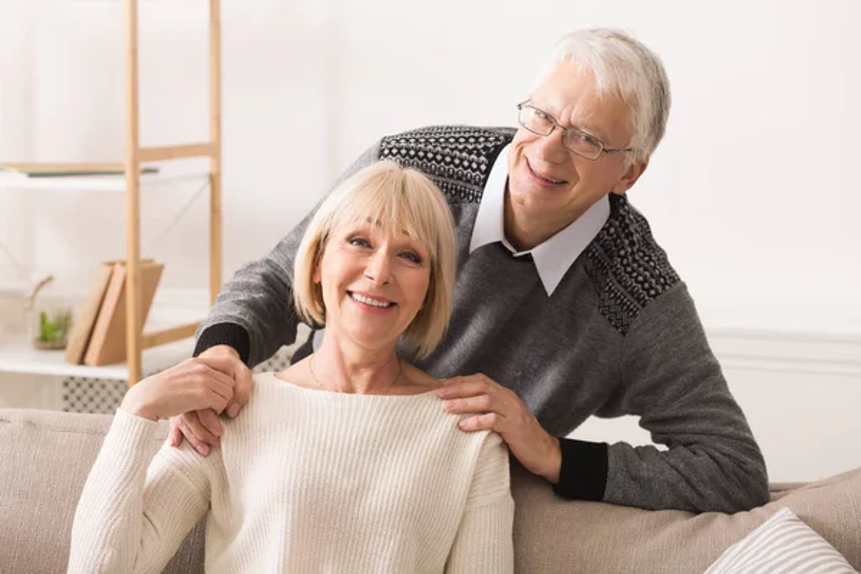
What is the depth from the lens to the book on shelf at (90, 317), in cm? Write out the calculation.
Opposite edges: (106, 262), (70, 364)
True size parallel to the image plane: about 30.8 cm
Size in pixels = sqrt((106 - 70)^2 + (364 - 262)^2) = 108 px
Focal length: about 1180 px
Depth = focal length * true size / size in pixels = 1180 * 30.8 / 108 = 336.5 cm
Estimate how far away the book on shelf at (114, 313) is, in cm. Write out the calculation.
Opposite edges: (142, 259), (106, 365)
True size parallel to the image plane: about 31.9 cm
Size in pixels = sqrt((142 - 106)^2 + (365 - 259)^2) = 112 px
Depth = focal length * true size / size in pixels = 1180 * 31.9 / 112 = 336.1 cm
